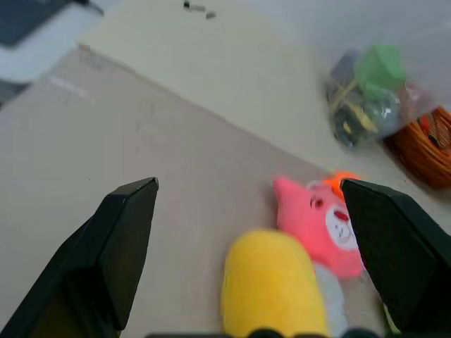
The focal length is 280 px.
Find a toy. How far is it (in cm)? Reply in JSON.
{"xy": [270, 288], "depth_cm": 16.2}
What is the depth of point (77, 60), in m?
0.258
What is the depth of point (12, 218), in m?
0.158
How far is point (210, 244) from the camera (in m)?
0.217
